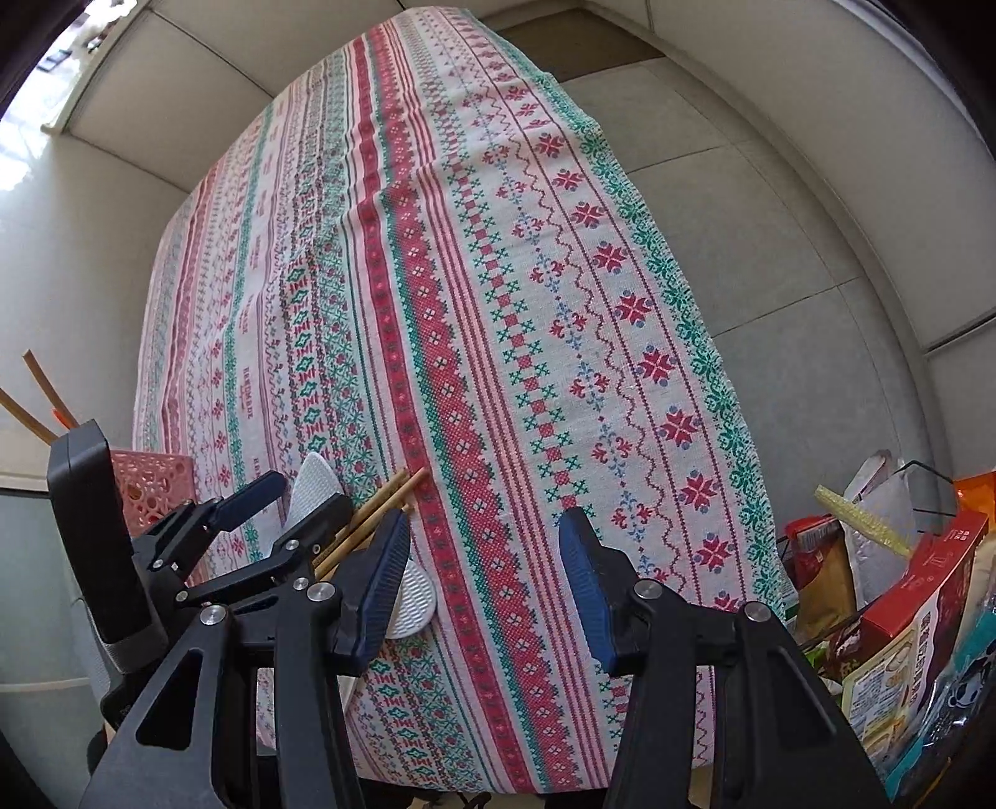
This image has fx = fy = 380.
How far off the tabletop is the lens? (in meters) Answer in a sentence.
It's 0.169 m up.
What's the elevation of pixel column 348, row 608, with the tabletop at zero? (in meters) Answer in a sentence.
Its height is 0.109 m.
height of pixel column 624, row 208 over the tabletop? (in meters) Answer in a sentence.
Its height is 0.000 m.
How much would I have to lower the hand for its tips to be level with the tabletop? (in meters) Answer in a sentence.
The tips are 0.045 m up.
